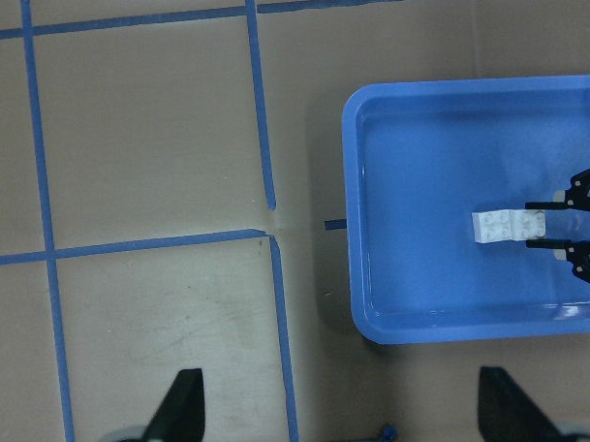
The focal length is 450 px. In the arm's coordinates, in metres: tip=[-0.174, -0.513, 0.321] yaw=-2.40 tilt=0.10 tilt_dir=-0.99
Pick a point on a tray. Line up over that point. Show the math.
Tray: at (436, 151)
Spot straight below the gripper: (315, 262)
Error right in the image ≈ 0.133 m
Error up in the image ≈ 0.120 m
Image right, in the arm's axes = (cos(yaw), sin(yaw)) = (cos(-2.40), sin(-2.40)) = (-0.737, -0.675)
Image up, in the arm's axes = (-sin(yaw), cos(yaw)) = (0.675, -0.737)
Move = error right × image right + error up × image up = 0.133 × (-0.737, -0.675) + 0.120 × (0.675, -0.737) = (-0.017, -0.178) m
New position = tip + move = (-0.174, -0.513) + (-0.017, -0.178) = (-0.191, -0.691) m
Length of the move = √((-0.017)² + (-0.178)²) = 0.179 m
Lined up before moving (within 0.02 m)? 0.179 ≥ 0.02, so no
